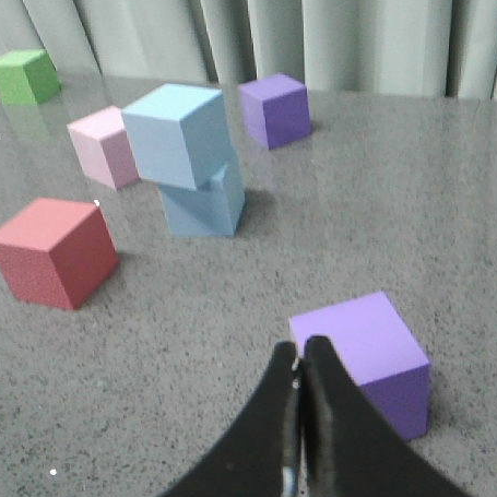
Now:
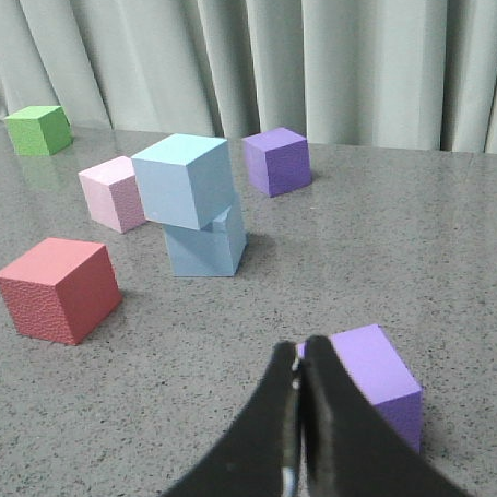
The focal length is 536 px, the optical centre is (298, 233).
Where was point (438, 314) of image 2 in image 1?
[444, 275]
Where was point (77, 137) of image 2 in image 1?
[64, 84]
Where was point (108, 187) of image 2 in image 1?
[99, 141]
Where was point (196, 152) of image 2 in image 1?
[189, 106]
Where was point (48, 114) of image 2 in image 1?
[33, 59]
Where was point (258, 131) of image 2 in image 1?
[254, 77]
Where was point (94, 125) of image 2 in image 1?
[82, 70]
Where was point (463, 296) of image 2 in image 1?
[470, 256]
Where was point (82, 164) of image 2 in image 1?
[71, 114]
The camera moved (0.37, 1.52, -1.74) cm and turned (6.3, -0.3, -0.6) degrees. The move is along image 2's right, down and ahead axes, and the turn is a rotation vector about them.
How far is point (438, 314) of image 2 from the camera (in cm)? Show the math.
In image 1: (444, 275)
Lens distortion: small
Without the rotation = (444, 275) rotated by (-6.3, 0.3, 0.6) degrees = (448, 337)
Disparity in y = 337 - 314 = 23 px
Pixels from centre = 337 - 233 = 104 px
Depth = (focal length × move down - pixels from centre × move ahead) / disparity = (536 × 1.52 - 104 × (-1.74)) / 23 = (814.72 - (-180.96)) / 23 = 995.68 / 23 = 43.3 cm
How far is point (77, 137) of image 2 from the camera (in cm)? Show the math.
In image 1: (64, 84)
Lens distortion: small
Without the rotation = (64, 84) rotated by (-6.3, 0.3, 0.6) degrees = (74, 144)
Disparity in y = 144 - 137 = 7 px, too small to triangulate
Depth by eye ≈ 90.8 cm
